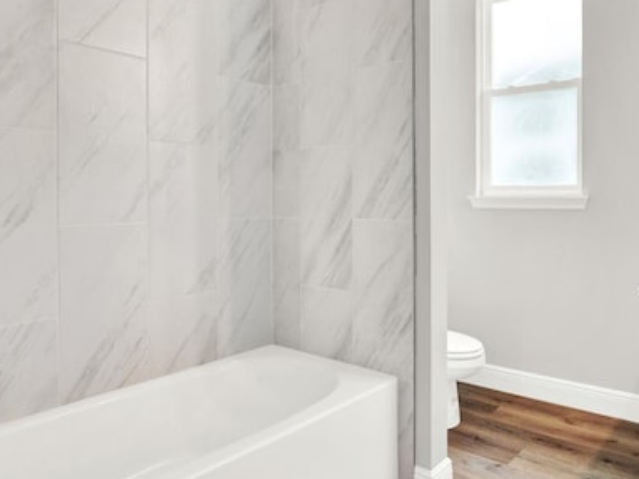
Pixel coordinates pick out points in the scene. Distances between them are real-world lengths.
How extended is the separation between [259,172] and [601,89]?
1717 millimetres

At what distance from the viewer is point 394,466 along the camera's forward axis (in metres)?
1.96

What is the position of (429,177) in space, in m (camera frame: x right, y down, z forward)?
(0.39, -0.22, 1.85)

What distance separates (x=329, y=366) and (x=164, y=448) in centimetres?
61

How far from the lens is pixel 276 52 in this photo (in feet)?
7.50

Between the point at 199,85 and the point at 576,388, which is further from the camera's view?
the point at 576,388

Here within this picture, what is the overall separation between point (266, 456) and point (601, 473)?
1.40m

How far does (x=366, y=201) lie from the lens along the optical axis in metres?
2.02

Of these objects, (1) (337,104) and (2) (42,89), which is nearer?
(2) (42,89)

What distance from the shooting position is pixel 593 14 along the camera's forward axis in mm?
2460

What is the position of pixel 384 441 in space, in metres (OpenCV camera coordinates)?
(0.23, 0.69, 1.90)

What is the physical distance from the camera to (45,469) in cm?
167

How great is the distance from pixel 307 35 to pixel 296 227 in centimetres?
79

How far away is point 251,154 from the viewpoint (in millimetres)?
2265

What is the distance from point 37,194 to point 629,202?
242 centimetres

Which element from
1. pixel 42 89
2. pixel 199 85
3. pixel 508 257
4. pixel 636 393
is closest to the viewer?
pixel 42 89

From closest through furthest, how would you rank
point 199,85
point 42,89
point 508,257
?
point 42,89 < point 199,85 < point 508,257

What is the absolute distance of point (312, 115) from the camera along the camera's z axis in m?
2.17

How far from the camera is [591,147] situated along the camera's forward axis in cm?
253

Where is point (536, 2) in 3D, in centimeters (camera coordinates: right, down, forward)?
(120, -131, 276)

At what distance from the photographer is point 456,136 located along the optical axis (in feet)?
10.2

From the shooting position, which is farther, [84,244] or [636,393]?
[636,393]

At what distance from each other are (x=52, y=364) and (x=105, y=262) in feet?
1.10
